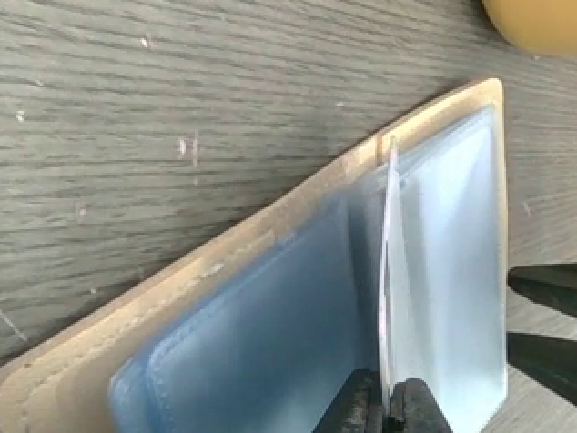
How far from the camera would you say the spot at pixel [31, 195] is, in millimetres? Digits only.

107

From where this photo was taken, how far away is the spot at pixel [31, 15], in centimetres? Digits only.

10.5

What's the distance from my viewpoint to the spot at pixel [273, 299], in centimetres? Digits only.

14.1

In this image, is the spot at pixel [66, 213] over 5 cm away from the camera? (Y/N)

Y

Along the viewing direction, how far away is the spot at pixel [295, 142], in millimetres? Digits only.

153

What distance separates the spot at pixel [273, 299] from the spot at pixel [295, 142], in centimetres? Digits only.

3.1

